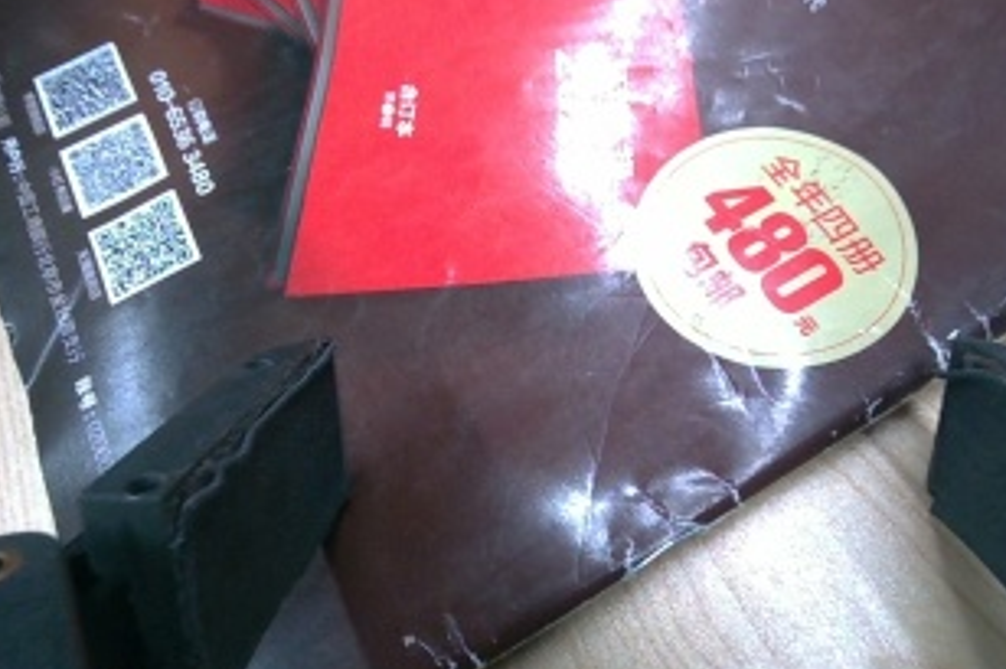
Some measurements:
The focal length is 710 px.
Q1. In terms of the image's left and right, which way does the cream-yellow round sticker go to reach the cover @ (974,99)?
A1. right

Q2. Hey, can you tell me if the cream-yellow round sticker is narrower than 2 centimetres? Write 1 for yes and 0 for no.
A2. 0

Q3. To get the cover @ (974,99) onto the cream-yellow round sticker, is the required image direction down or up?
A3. down

